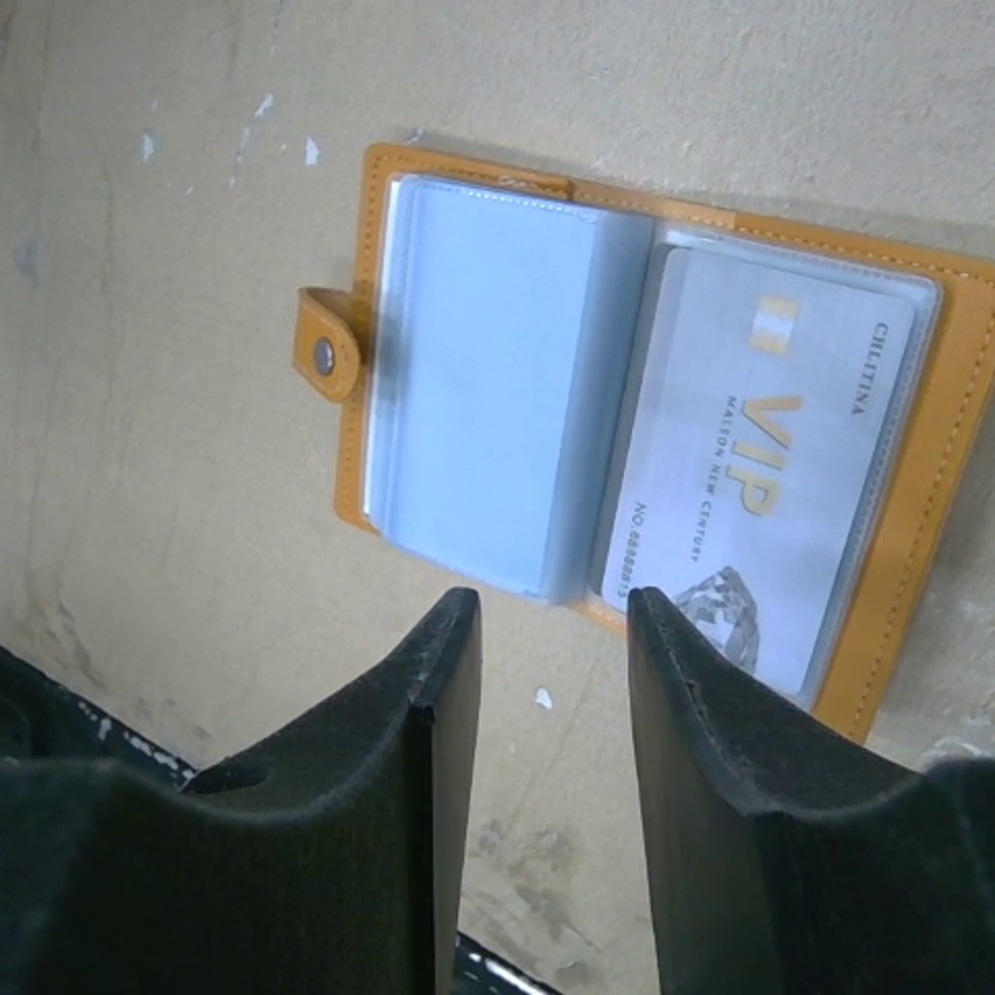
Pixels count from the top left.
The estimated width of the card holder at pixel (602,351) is 3.8 inches.
